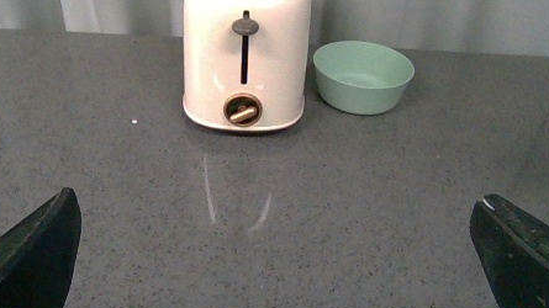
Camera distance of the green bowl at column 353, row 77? 25.8 in
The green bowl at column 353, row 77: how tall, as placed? 1.8 in
